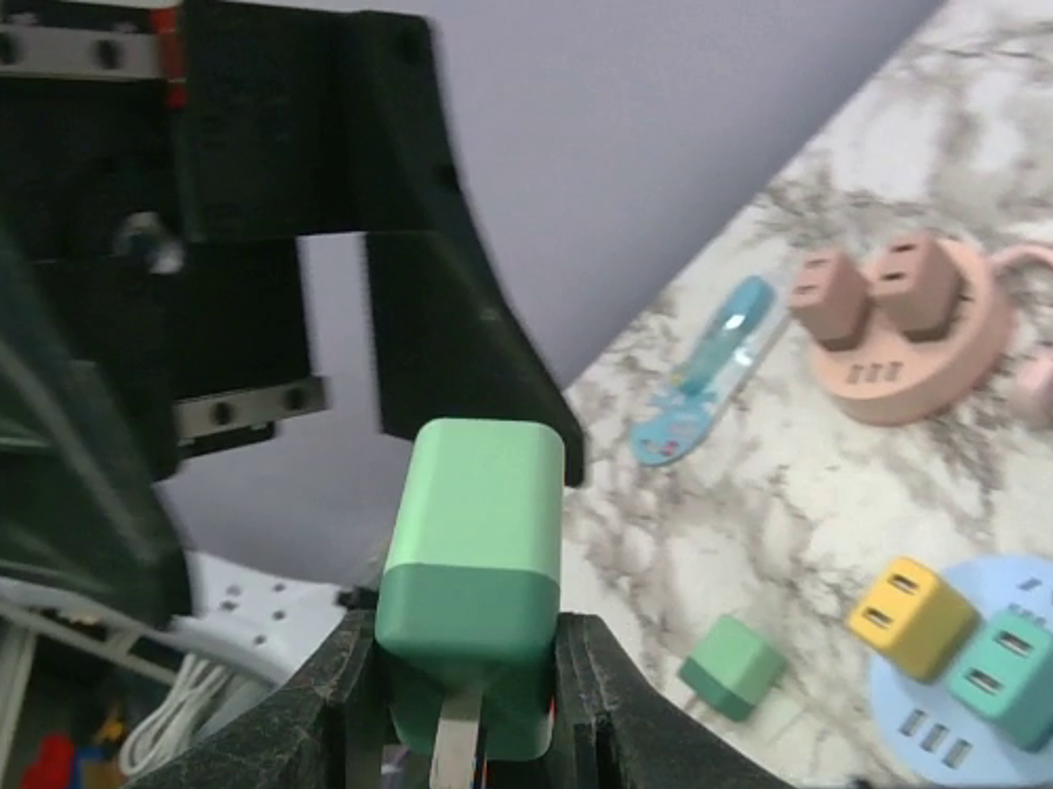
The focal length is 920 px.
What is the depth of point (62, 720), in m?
2.531
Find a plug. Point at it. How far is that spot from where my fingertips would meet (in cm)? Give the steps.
Where the fingertips would meet: at (476, 624), depth ≈ 14.9 cm
Plug: at (910, 619), depth ≈ 37.6 cm
Forward = object depth - fingertip depth = 37.6 - 14.9 = 22.7 cm
Right of the fingertips ≈ 16.9 cm
Down from the fingertips ≈ 2.7 cm
Total distance = √(forward² + right² + down²) = √(22.7² + 16.9² + 2.7²) = 28.4 cm
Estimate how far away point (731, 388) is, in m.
0.633
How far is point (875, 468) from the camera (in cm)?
51.7
